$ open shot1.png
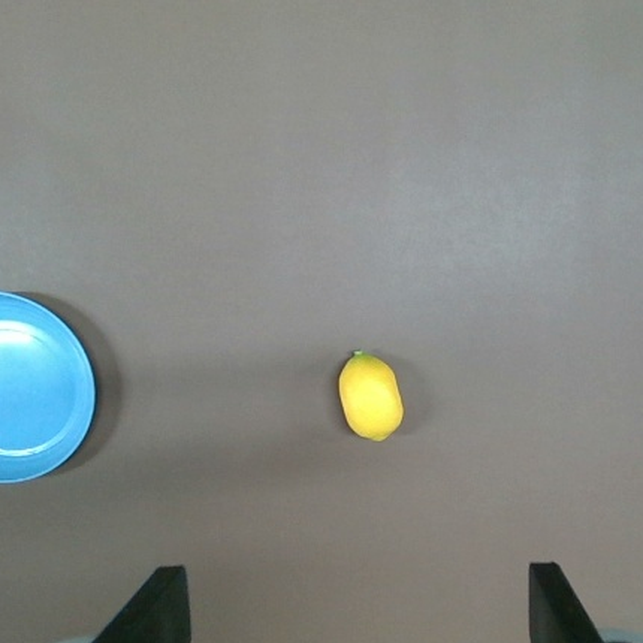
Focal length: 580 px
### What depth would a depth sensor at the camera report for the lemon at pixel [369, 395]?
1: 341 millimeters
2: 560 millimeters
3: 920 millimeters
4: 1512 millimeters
2

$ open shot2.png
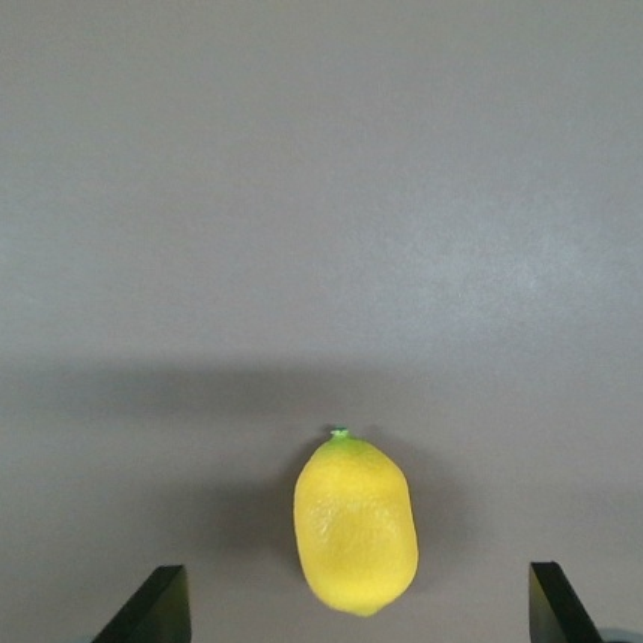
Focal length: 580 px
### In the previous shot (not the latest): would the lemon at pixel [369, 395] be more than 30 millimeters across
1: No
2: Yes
2

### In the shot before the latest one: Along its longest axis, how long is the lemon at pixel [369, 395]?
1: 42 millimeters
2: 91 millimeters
2

